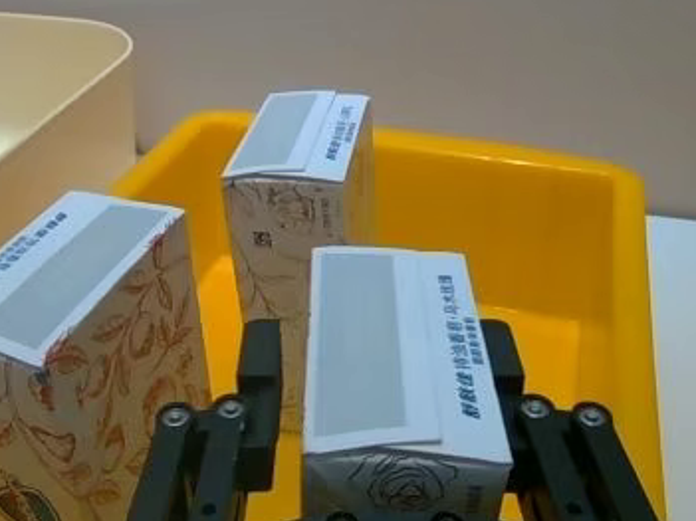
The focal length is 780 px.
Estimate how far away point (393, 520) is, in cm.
12.1
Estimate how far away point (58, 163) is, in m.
0.314
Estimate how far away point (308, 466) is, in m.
0.133
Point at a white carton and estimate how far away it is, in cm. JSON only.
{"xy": [403, 422], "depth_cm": 13.7}
